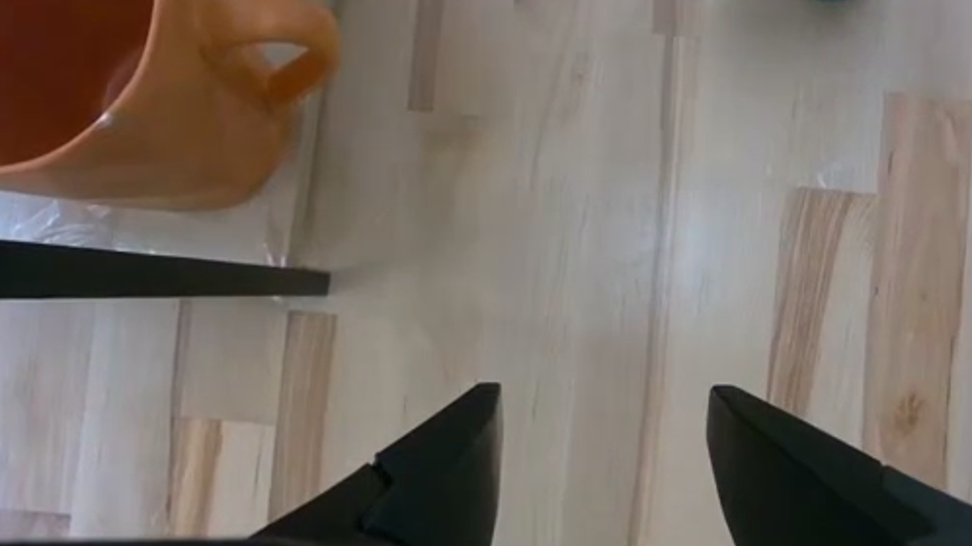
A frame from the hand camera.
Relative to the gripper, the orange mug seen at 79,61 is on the left.
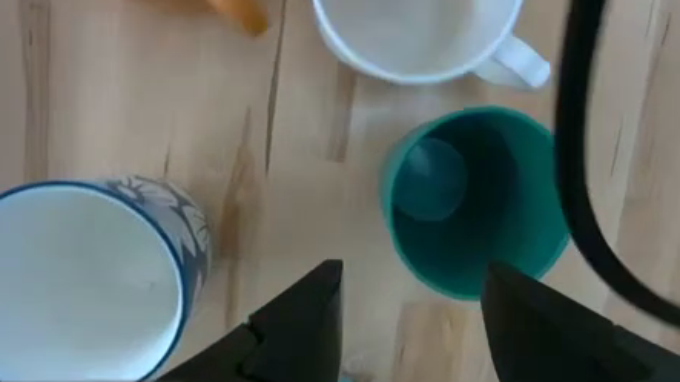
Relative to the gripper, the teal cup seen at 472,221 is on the right.
